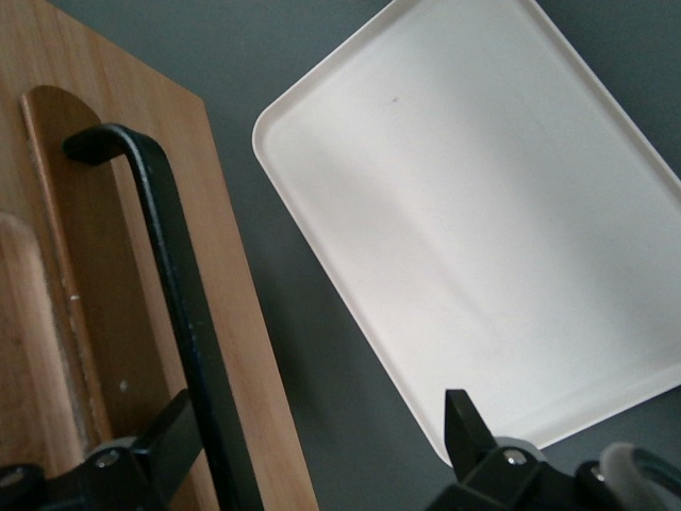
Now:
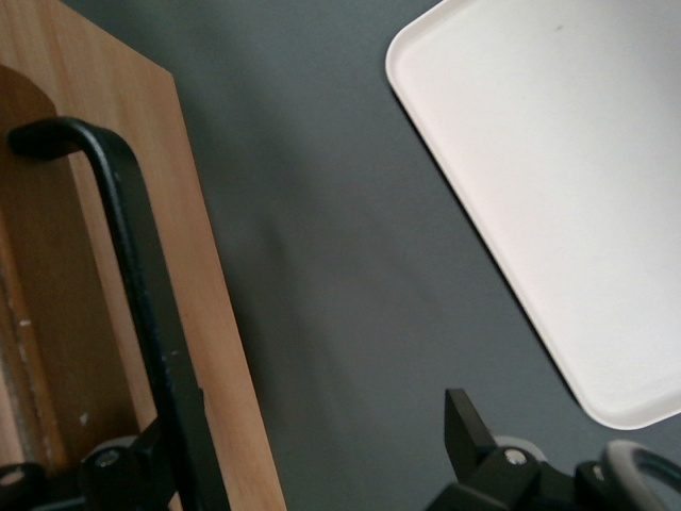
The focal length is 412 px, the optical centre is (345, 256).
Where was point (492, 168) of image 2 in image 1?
[346, 227]
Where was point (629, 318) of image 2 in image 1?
[475, 366]
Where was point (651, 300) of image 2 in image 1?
[494, 349]
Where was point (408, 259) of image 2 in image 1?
[281, 311]
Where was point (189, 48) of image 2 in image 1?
hidden
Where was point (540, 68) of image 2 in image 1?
[381, 136]
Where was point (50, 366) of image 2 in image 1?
on the gripper
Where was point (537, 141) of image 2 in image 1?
[383, 201]
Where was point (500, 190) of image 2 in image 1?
[354, 247]
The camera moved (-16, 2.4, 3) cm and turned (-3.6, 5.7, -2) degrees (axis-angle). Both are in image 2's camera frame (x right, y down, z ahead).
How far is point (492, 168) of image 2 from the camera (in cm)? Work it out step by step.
In image 1: (346, 227)
Lens distortion: small
Corrected for the turn = (346, 227) rotated by (3.6, -5.7, 2) degrees = (306, 200)
Shift in x = 306 - 492 = -186 px
Pixels from centre = 306 - 345 = -39 px
Depth = (focal length × move right - pixels from centre × move ahead) / shift = (412 × (-16) - (-39) × 3) / (-186) = (-6592 - (-117)) / (-186) = -6475 / (-186) = 34.8 cm
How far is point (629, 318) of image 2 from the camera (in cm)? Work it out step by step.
In image 1: (475, 366)
Lens distortion: small
Corrected for the turn = (475, 366) rotated by (3.6, -5.7, 2) degrees = (426, 340)
Shift in x = 426 - 629 = -203 px
Pixels from centre = 426 - 345 = 81 px
Depth = (focal length × move right - pixels from centre × move ahead) / shift = (412 × (-16) - 81 × 3) / (-203) = (-6592 - 243) / (-203) = -6835 / (-203) = 33.7 cm
